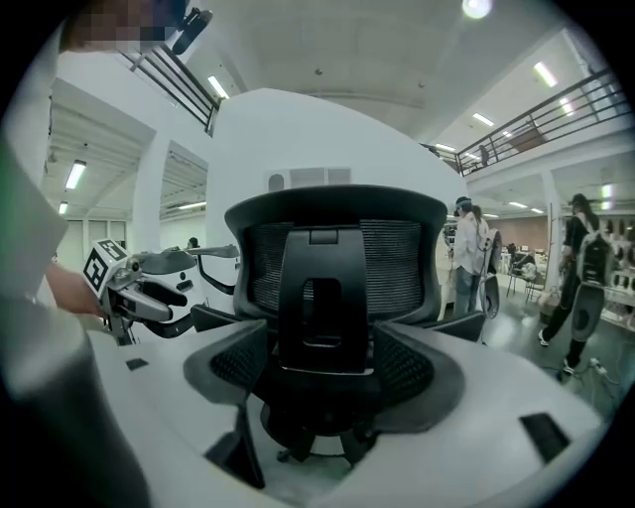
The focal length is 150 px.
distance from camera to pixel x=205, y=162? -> 172.6 centimetres.
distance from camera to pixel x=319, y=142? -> 160.2 centimetres.
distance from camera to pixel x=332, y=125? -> 159.3 centimetres.
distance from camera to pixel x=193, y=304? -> 84.0 centimetres.
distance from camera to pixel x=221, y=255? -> 136.4 centimetres.
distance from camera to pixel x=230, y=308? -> 130.9 centimetres.
